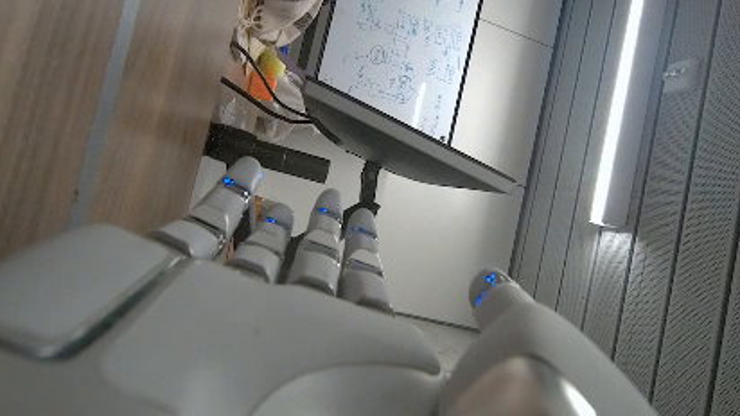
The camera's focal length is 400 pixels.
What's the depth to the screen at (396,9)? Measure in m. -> 2.03 m
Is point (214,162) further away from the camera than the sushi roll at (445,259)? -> sushi roll not visible
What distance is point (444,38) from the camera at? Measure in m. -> 2.07 m
